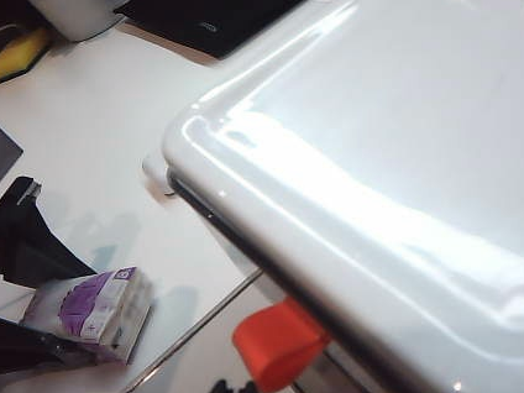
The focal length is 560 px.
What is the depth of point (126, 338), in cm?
32.2
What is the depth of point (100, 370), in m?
0.329
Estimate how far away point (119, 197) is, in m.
0.473
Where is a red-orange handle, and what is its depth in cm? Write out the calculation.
Position in the image: (277, 342)
Edges: (248, 316), (303, 371)
Size in pixels = √((303 − 248)² + (371 − 316)²) = 78 px
Real size ≈ 1.8 cm
Depth = focal length × real size ÷ size in pixels = 560 × 1.8 ÷ 78 = 12.9 cm
